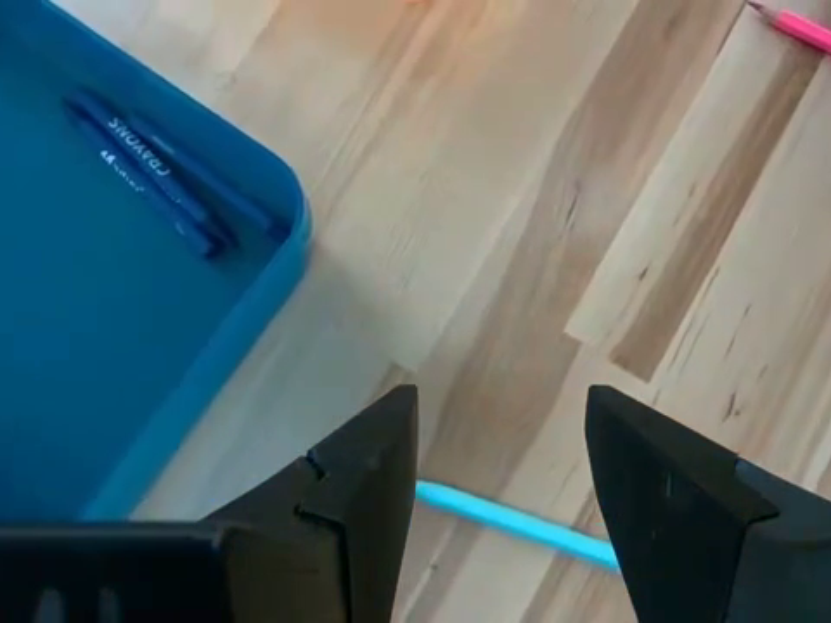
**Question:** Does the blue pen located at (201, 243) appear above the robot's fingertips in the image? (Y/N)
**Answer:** Y.

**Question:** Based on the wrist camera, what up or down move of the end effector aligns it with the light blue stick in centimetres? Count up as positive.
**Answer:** -9.8

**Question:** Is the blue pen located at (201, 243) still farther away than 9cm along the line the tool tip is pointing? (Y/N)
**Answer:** Y.

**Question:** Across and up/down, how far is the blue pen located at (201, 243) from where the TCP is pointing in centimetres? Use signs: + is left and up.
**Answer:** (+11.7, +0.6)

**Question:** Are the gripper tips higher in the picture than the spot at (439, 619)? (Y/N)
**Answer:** Y.

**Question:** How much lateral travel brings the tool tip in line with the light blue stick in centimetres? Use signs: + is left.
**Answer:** +0.7

